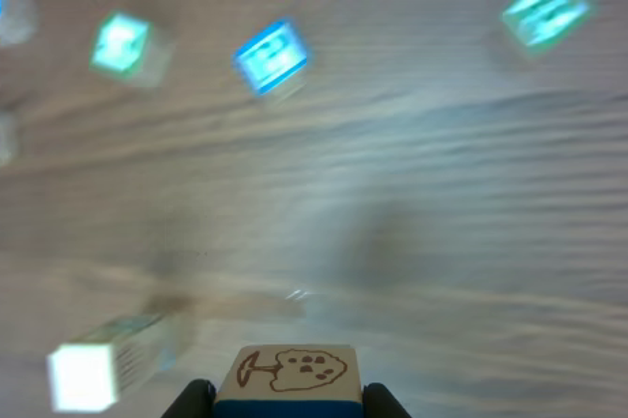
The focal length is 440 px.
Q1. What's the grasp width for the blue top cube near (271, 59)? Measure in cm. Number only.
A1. 3.6

